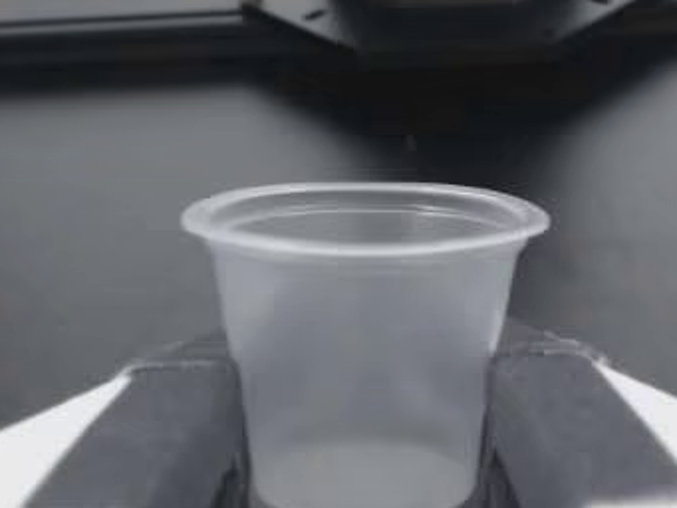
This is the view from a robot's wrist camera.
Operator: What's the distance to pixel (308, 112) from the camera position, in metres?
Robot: Roughly 0.533 m.
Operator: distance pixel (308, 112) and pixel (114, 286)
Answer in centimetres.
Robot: Estimated: 12.9 cm.
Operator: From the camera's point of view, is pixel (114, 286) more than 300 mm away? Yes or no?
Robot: Yes
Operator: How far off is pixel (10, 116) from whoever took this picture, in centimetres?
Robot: It's roughly 55.7 cm from the lens.
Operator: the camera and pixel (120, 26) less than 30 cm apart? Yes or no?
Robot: No
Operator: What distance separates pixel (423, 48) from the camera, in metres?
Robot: I'd say 0.526 m.
